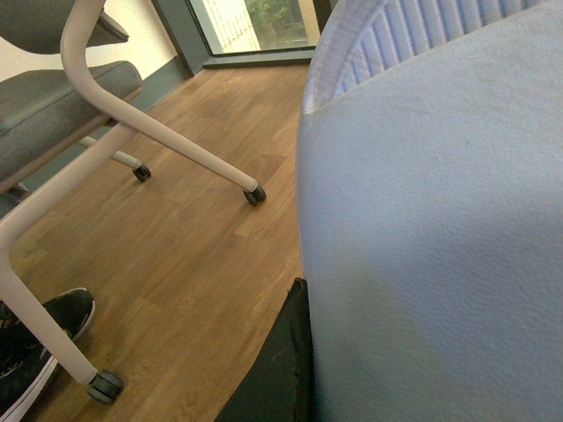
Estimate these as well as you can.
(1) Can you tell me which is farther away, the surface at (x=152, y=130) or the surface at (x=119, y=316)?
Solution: the surface at (x=119, y=316)
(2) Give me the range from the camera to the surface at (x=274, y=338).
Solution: 72 mm
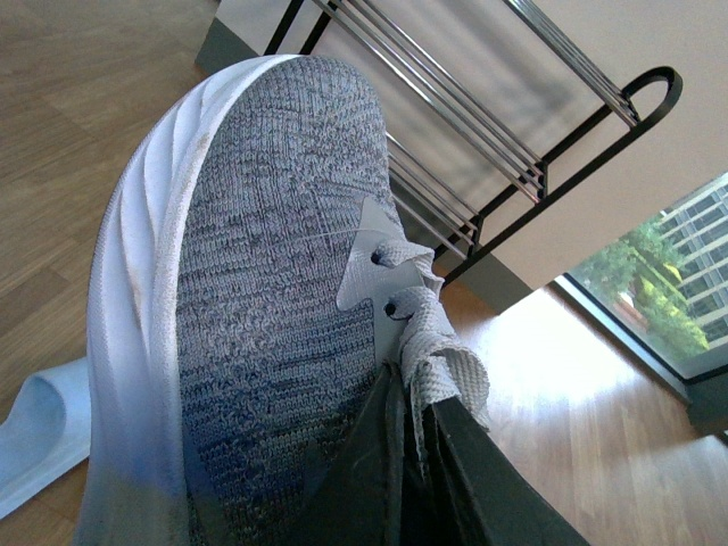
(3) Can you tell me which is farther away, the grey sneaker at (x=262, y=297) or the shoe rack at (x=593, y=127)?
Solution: the shoe rack
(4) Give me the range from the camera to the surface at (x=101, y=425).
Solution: 90 mm
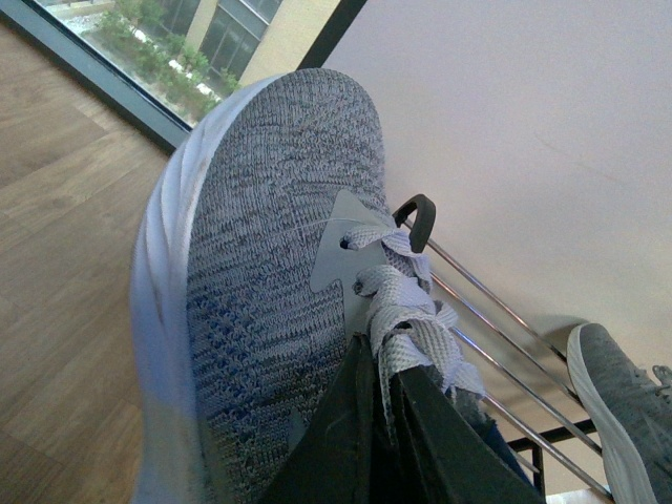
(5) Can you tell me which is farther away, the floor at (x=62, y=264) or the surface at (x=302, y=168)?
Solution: the floor at (x=62, y=264)
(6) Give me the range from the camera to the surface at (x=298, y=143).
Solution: 139 mm
